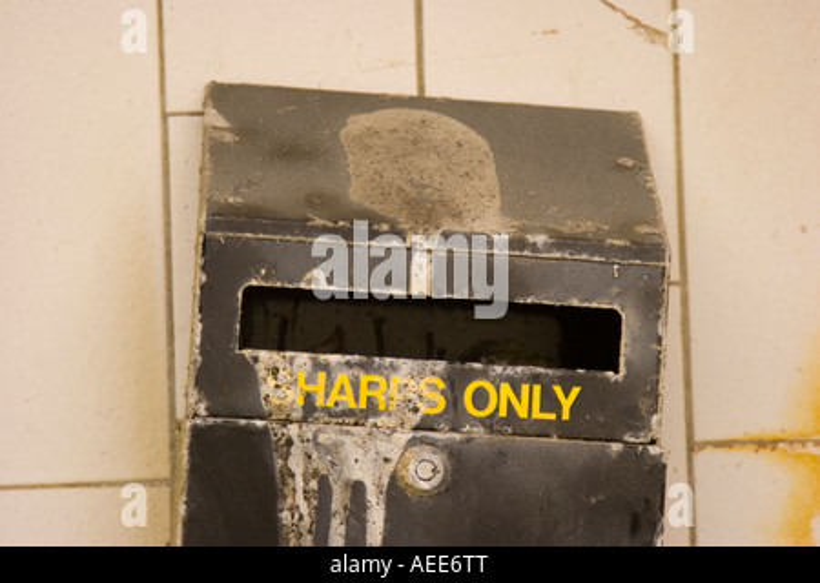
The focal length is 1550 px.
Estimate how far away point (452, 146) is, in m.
0.85
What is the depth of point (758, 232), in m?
0.94
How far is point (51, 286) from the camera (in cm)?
90.5
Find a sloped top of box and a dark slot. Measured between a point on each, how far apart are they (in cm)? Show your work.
Sloped top of box: at (429, 172), depth ≈ 82.5 cm
Dark slot: at (429, 330), depth ≈ 85.9 cm
Gap in the image plane ≈ 8.5 cm
Depth gap = 85.9 - 82.5 = 3.4 cm
Straight-line distance = √(gap in the image plane² + depth gap²) = √(8.5² + 3.4²) = 9.2 cm
